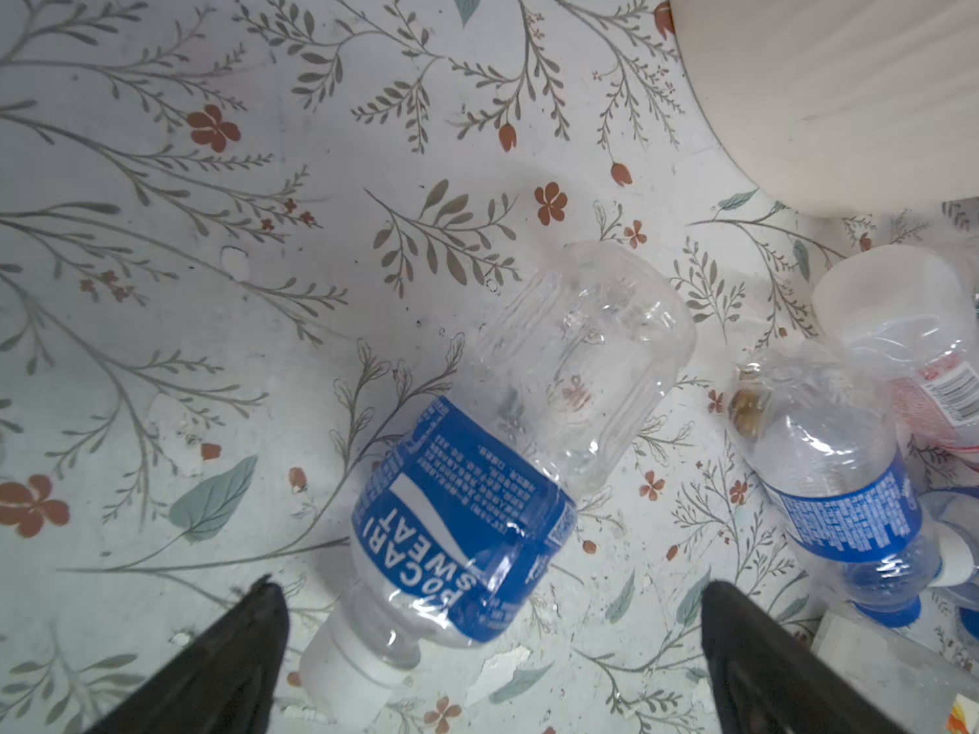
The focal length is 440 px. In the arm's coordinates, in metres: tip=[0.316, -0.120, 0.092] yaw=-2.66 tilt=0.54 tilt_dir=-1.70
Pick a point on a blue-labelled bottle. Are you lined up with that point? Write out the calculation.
Blue-labelled bottle: pixel (465, 512)
Where the gripper would land: (463, 552)
Error right in the image ≈ 0.001 m
Error up in the image ≈ 0.010 m
Image right, in the arm's axes = (cos(yaw), sin(yaw)) = (cos(-2.66), sin(-2.66)) = (-0.886, -0.463)
Image up, in the arm's axes = (-sin(yaw), cos(yaw)) = (0.463, -0.886)
Move = error right × image right + error up × image up = 0.001 × (-0.886, -0.463) + 0.010 × (0.463, -0.886) = (0.004, -0.009) m
Goal = tip + move = (0.316, -0.120) + (0.004, -0.009) = (0.320, -0.129) m
Length of the move = √(0.004² + (-0.009)²) = 0.010 m
Lined up (within 0.02 m)? 0.010 < 0.02, so yes
